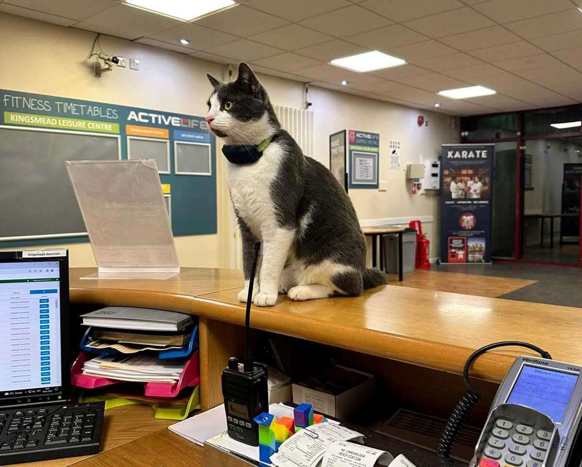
From the look of it, the handheld two-way radio is 1.25 metres from the camera.
From the look of it, the pink paper tray is 1.55 metres from the camera.
From the look of it, the cardboard box under counter located at 336,392 is 1.42 metres from the camera.
From the look of it, the coiled phone cable located at 472,396 is 1.09 metres from the camera.
